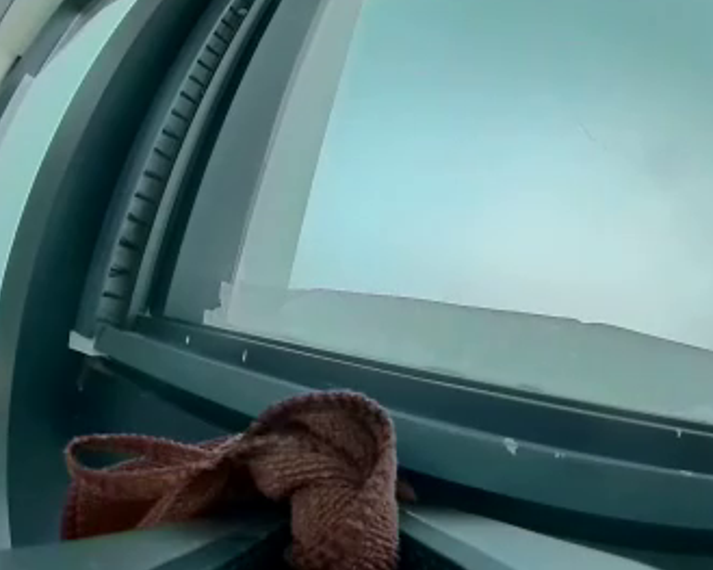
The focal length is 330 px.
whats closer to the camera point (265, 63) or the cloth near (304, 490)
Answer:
the cloth near (304, 490)
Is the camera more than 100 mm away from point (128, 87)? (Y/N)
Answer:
Y
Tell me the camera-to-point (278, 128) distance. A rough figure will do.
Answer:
~257 mm
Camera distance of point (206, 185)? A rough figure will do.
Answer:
~200 mm
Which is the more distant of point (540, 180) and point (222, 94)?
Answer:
point (222, 94)
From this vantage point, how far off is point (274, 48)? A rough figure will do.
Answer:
~239 mm
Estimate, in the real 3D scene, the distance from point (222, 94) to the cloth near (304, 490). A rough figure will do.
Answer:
~245 mm
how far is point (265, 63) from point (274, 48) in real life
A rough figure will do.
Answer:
~21 mm
